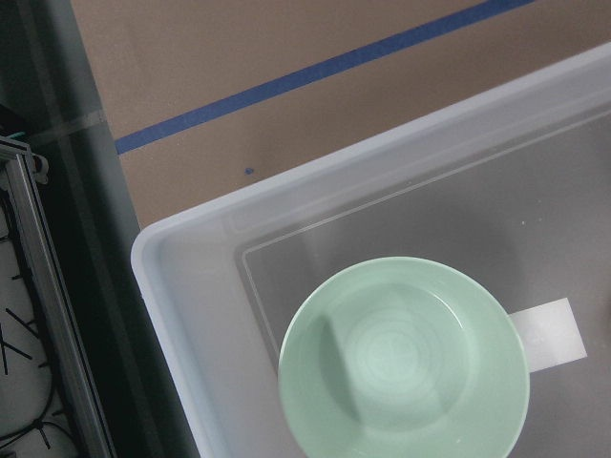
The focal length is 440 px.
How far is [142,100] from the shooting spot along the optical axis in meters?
0.287

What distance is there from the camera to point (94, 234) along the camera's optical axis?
1.161 meters

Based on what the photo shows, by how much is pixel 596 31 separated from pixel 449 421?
0.778ft

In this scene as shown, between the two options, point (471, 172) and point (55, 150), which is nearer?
point (471, 172)

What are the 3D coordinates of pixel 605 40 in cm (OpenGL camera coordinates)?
(17.2, 11.0, -25.2)

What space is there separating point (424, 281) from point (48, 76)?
4.259 ft

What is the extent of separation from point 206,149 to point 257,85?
5.1 cm

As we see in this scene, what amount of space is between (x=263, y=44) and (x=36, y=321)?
3.507 ft

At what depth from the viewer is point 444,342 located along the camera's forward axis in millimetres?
256

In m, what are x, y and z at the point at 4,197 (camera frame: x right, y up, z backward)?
(-0.740, 0.083, -1.085)

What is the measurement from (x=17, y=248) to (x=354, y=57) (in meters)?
1.105

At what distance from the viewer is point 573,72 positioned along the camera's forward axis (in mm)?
160

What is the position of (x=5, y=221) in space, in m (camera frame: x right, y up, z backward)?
(-0.739, 0.024, -1.087)

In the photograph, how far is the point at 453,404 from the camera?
0.248 m

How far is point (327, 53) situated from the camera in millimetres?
272

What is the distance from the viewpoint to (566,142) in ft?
0.832

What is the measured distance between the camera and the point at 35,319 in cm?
107.6

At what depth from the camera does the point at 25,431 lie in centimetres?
106.7

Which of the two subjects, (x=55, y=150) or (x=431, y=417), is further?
(x=55, y=150)

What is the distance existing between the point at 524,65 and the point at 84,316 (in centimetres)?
118.2

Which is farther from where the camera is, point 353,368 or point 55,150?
point 55,150
